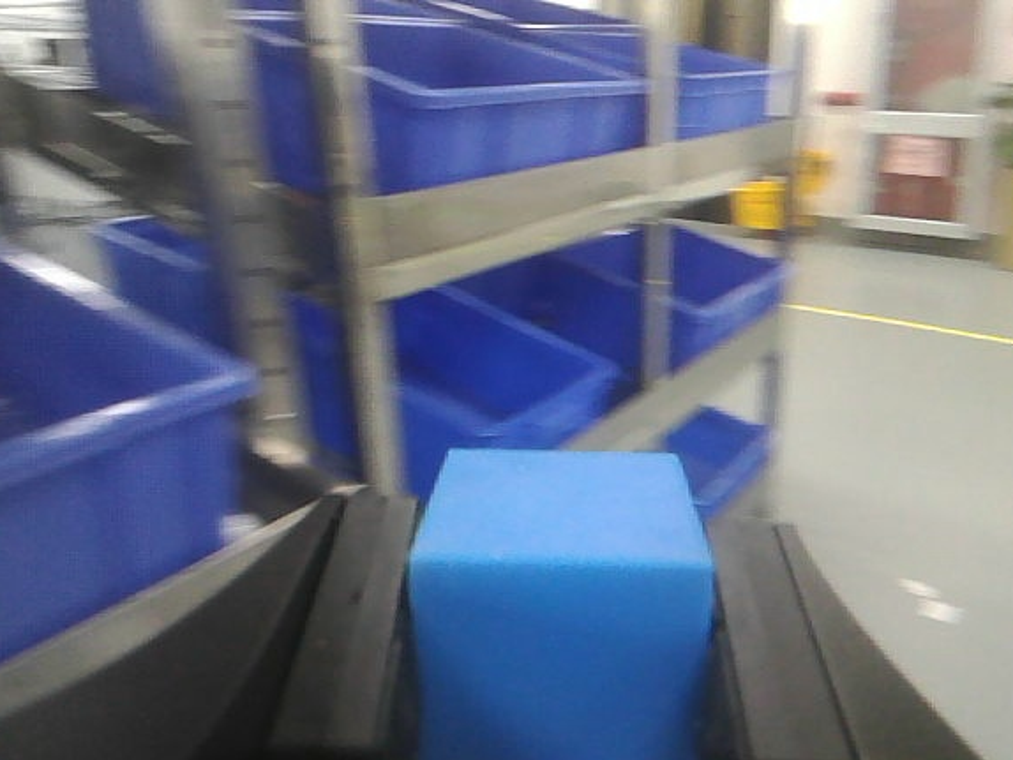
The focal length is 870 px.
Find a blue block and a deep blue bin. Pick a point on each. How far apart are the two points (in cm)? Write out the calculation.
Blue block: at (562, 565), depth: about 9.5 cm
Deep blue bin: at (722, 450), depth: about 197.1 cm
Difference in the image plane: about 43.3 cm
Depth difference = 197.1 - 9.5 = 187.6 cm
Total distance = sqrt(difference in the image plane^2 + depth difference^2) = sqrt(43.3^2 + 187.6^2) = 192.5 cm
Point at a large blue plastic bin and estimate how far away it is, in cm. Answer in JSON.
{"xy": [475, 104], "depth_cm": 94.5}
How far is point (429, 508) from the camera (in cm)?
10.7
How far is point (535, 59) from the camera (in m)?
1.216
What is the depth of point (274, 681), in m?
0.080
